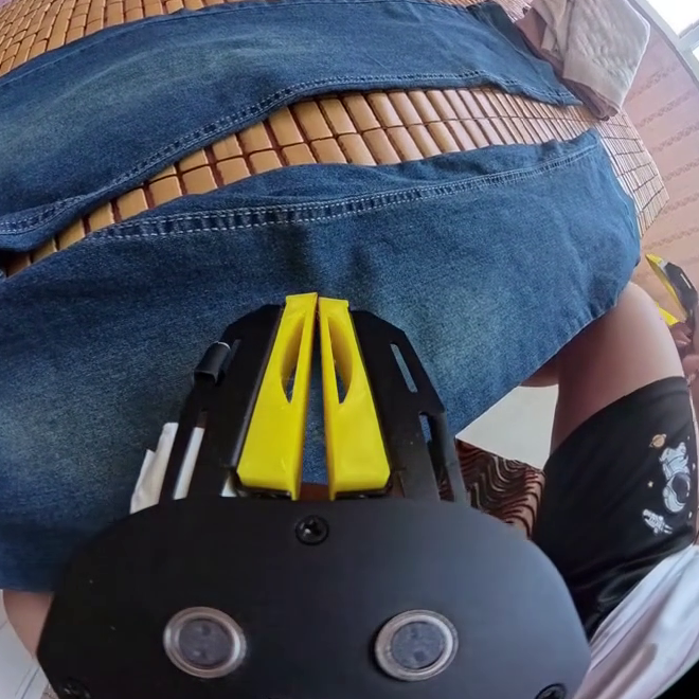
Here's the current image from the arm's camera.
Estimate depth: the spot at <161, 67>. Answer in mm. 130 mm
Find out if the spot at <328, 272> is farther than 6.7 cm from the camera yep
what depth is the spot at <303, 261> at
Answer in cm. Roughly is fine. 16 cm
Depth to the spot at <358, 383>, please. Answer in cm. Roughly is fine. 9 cm
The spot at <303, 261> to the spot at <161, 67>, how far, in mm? 205 mm
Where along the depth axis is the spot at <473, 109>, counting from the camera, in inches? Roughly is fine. 9 in
